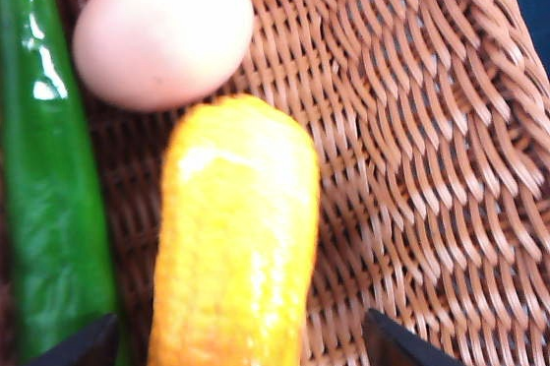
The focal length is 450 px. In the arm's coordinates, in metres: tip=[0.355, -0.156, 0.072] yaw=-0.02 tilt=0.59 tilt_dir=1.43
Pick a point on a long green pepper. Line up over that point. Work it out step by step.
Long green pepper: pixel (53, 197)
Where the gripper would land: (246, 323)
Gap right in the picture ≈ -0.057 m
Gap up in the picture ≈ 0.037 m
Picture right, in the arm's axes = (cos(yaw), sin(yaw)) = (cos(-0.02), sin(-0.02)) = (1.000, -0.020)
Picture up, in the arm's axes = (-sin(yaw), cos(yaw)) = (0.020, 1.000)
Move = gap right * picture right + gap up * picture up = -0.057 * (1.000, -0.020) + 0.037 * (0.020, 1.000) = (-0.056, 0.038) m
New position = tip + move = (0.355, -0.156) + (-0.056, 0.038) = (0.299, -0.118) m
Distance to move = sqrt((-0.056)^2 + 0.038^2) = 0.068 m
Lined up to begin with (within 0.02 m)? 0.068 >= 0.02, so no
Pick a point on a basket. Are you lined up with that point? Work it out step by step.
Basket: pixel (432, 176)
Where the gripper would land: (246, 323)
Gap right in the picture ≈ 0.069 m
Gap up in the picture ≈ 0.050 m
Picture right, in the arm's axes = (cos(yaw), sin(yaw)) = (cos(-0.02), sin(-0.02)) = (1.000, -0.020)
Picture up, in the arm's axes = (-sin(yaw), cos(yaw)) = (0.020, 1.000)
Move = gap right * picture right + gap up * picture up = 0.069 * (1.000, -0.020) + 0.050 * (0.020, 1.000) = (0.070, 0.049) m
New position = tip + move = (0.355, -0.156) + (0.070, 0.049) = (0.425, -0.107) m
Distance to move = sqrt(0.070^2 + 0.049^2) = 0.085 m
Lined up (within 0.02 m)? 0.085 >= 0.02, so no
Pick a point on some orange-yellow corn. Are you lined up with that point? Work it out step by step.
Orange-yellow corn: pixel (235, 275)
Where the gripper would land: (246, 323)
Gap right in the picture ≈ -0.003 m
Gap up in the picture ≈ 0.013 m
Picture right, in the arm's axes = (cos(yaw), sin(yaw)) = (cos(-0.02), sin(-0.02)) = (1.000, -0.020)
Picture up, in the arm's axes = (-sin(yaw), cos(yaw)) = (0.020, 1.000)
Move = gap right * picture right + gap up * picture up = -0.003 * (1.000, -0.020) + 0.013 * (0.020, 1.000) = (-0.003, 0.013) m
New position = tip + move = (0.355, -0.156) + (-0.003, 0.013) = (0.352, -0.143) m
Distance to move = sqrt((-0.003)^2 + 0.013^2) = 0.013 m
Lined up (within 0.02 m)? 0.013 < 0.02, so yes
